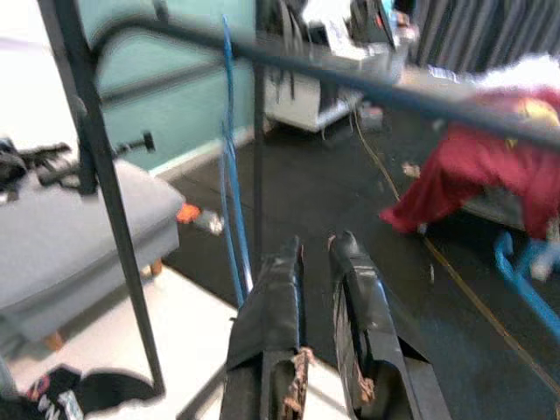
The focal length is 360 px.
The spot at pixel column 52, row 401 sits 33.3 in from the camera.
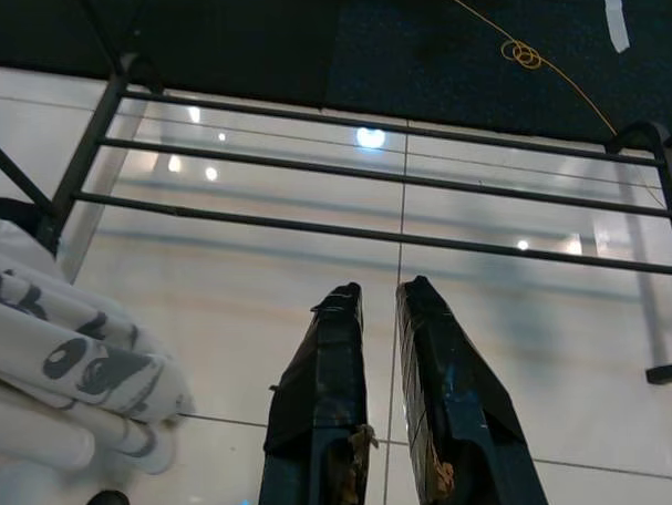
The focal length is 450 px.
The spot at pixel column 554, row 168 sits 35.4 in from the camera.
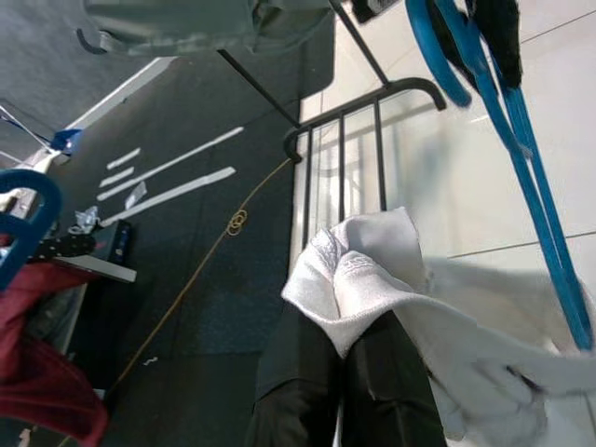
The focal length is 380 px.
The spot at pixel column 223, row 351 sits 42.2 in from the camera.
